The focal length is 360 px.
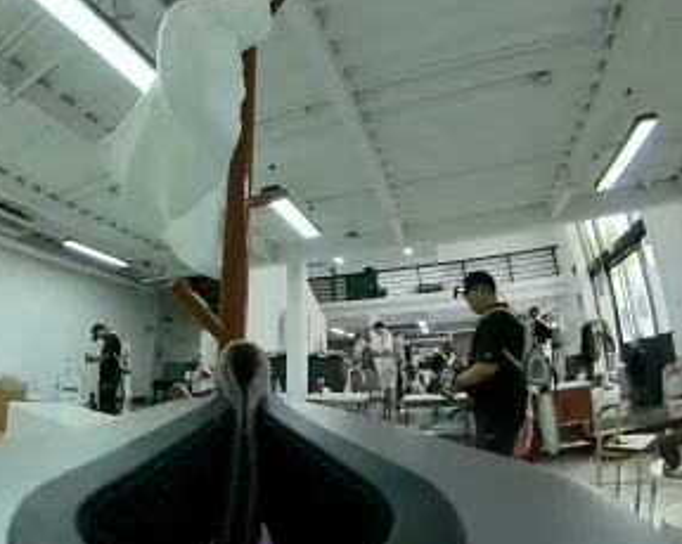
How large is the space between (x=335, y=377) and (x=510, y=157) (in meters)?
3.12

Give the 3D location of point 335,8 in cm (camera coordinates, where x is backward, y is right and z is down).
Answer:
(-161.6, 3.4, -138.1)

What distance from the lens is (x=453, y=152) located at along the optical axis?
3056mm

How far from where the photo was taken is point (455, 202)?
395.8 centimetres

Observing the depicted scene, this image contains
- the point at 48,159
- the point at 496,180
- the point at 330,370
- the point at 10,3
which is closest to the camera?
the point at 10,3

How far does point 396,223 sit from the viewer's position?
13.131 ft

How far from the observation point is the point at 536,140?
2.97 m

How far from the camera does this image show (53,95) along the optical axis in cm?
179.6

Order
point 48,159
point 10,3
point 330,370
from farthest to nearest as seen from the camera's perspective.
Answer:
1. point 330,370
2. point 48,159
3. point 10,3

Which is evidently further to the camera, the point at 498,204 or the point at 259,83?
the point at 498,204

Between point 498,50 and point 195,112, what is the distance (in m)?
2.38

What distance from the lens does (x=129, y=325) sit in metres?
4.68

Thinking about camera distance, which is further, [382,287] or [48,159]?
[382,287]

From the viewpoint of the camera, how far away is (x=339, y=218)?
4.12 m

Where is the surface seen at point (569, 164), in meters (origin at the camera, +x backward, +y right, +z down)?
(-3.241, 2.240, -0.955)

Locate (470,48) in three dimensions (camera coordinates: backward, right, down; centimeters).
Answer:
(-197.4, 85.6, -132.7)

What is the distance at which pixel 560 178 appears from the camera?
11.738 ft

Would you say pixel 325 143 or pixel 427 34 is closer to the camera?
pixel 427 34

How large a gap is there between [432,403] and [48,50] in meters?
4.51

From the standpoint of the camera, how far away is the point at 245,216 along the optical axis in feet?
1.38

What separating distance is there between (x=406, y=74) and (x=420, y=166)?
3.862ft

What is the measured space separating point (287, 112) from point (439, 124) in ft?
3.88

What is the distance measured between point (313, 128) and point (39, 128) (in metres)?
2.31
